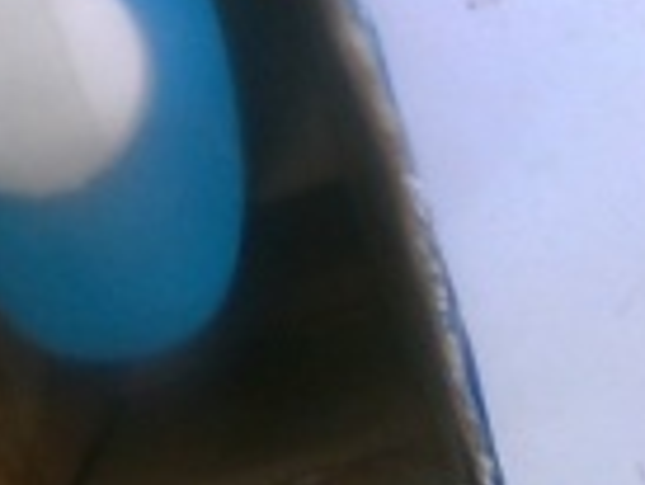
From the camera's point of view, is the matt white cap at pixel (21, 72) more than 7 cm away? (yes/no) Yes.
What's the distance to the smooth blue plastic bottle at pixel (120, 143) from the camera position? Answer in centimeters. 13.7 cm.
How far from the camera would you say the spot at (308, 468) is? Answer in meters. 0.217 m.
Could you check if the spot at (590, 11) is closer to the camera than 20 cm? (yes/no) No.
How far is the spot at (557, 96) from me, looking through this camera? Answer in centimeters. 33.0 cm.
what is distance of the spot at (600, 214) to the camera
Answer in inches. 13.2 in.
